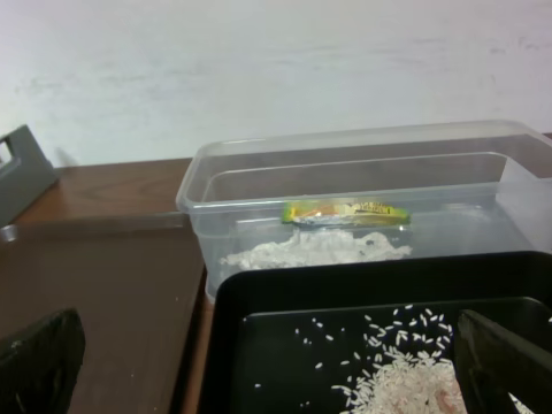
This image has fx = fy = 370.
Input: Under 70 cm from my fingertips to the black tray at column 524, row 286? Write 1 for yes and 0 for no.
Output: 1
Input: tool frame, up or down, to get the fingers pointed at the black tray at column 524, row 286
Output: down
